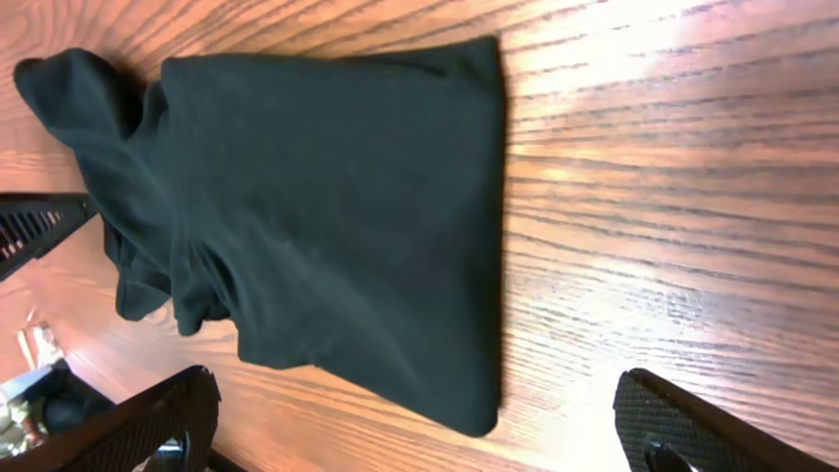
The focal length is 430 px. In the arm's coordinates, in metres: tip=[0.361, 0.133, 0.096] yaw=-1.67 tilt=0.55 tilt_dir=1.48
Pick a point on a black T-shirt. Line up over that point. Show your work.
Black T-shirt: pixel (292, 175)
Where the gripper would land: (550, 226)
Offset right in the picture ≈ -0.142 m
Offset up in the picture ≈ 0.002 m
Picture right, in the arm's axes = (cos(yaw), sin(yaw)) = (cos(-1.67), sin(-1.67)) = (-0.099, -0.995)
Picture up, in the arm's axes = (-sin(yaw), cos(yaw)) = (0.995, -0.099)
Move = offset right × picture right + offset up × picture up = -0.142 × (-0.099, -0.995) + 0.002 × (0.995, -0.099) = (0.016, 0.141) m
New position = tip + move = (0.361, 0.133) + (0.016, 0.141) = (0.377, 0.274) m
Distance to move = √(0.016² + 0.141²) = 0.142 m
Lined up before moving (within 0.02 m)? 0.142 ≥ 0.02, so no
